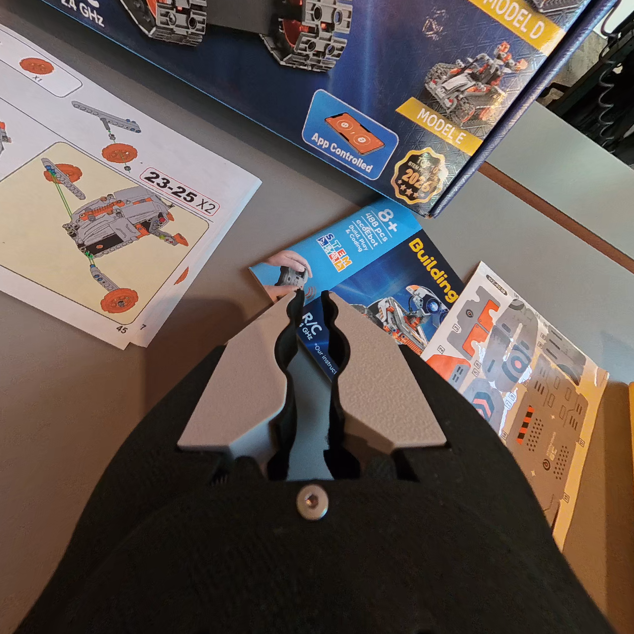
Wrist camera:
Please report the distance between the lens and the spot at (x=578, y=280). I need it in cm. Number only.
23.5
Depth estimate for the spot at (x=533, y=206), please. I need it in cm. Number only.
25.2
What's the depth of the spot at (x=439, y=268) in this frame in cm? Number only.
19.2
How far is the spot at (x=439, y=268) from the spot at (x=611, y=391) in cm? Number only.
16.6
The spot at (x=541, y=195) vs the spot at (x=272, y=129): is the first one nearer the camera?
Nope.
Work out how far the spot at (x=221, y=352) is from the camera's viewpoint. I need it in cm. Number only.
9.2
